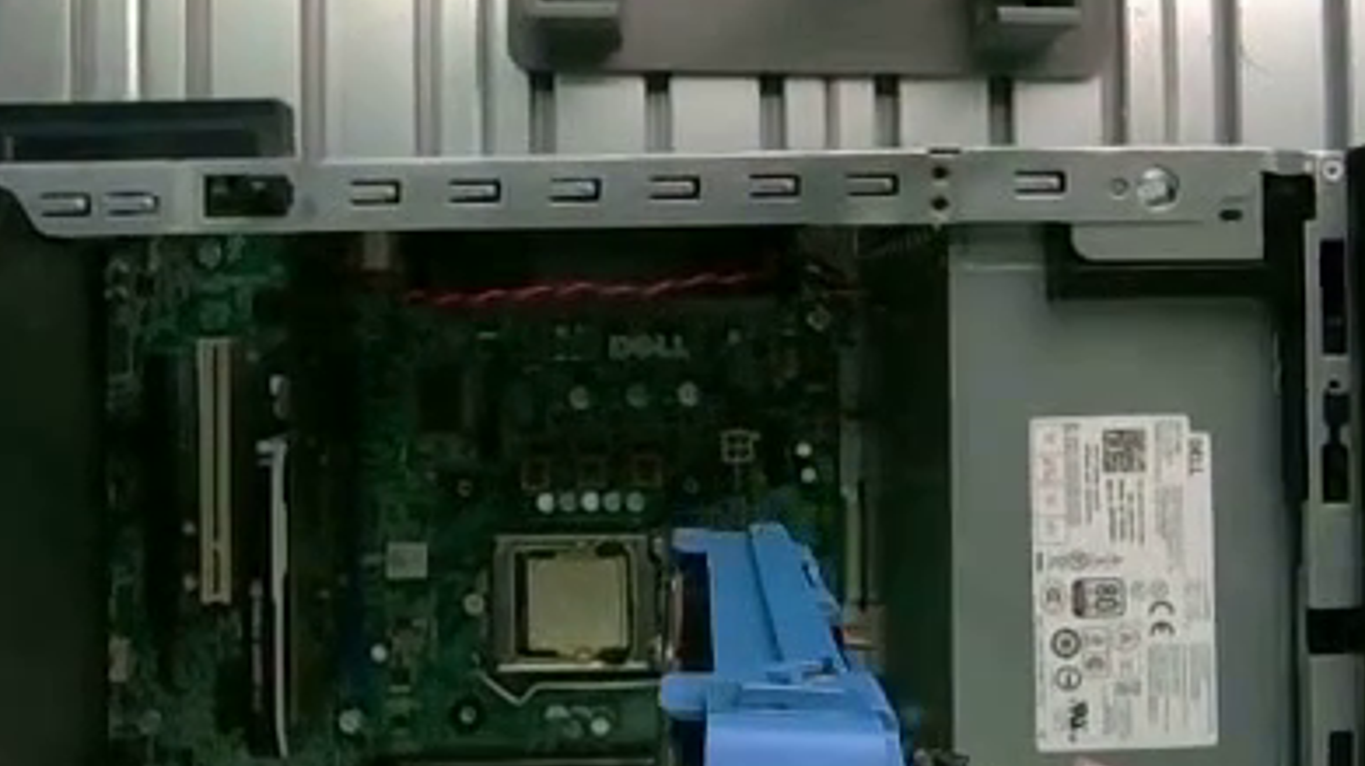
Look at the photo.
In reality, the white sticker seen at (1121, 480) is 4.2 cm wide.
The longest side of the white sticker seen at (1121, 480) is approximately 7.7 cm.
